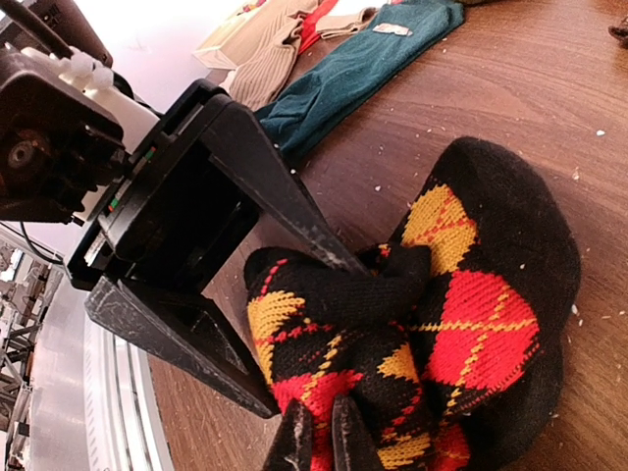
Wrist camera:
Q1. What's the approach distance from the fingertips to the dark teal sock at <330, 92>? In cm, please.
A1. Roughly 15.9 cm.

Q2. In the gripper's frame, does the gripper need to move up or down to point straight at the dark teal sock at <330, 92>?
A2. Up.

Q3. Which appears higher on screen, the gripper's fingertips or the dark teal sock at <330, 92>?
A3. The dark teal sock at <330, 92>.

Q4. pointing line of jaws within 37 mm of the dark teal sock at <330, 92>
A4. no

